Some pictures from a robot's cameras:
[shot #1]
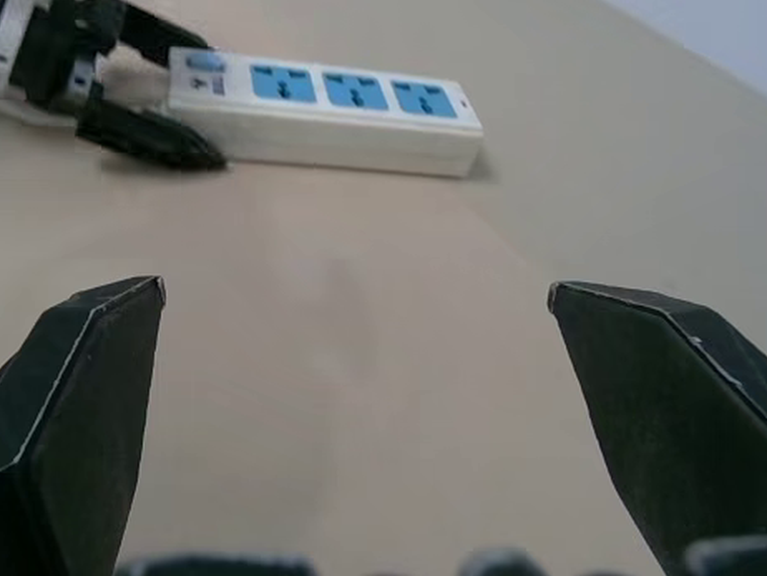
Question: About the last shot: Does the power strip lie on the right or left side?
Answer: left

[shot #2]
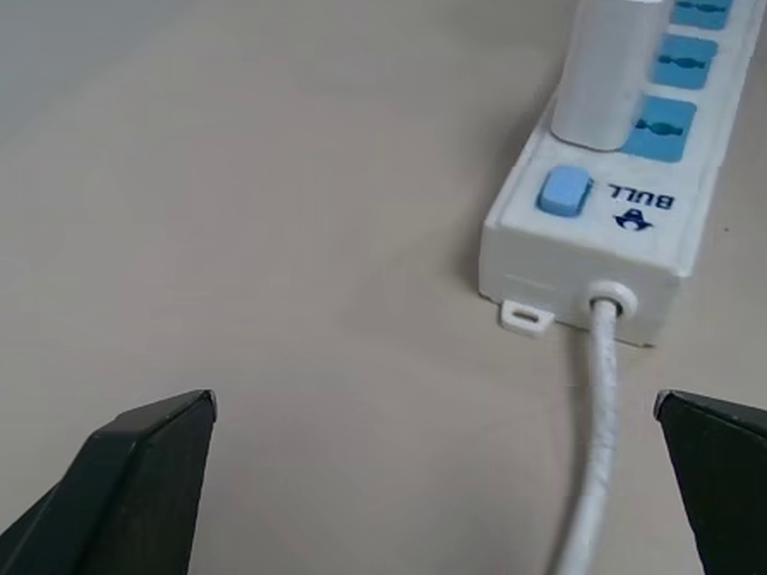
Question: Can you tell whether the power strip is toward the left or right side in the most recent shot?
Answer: right

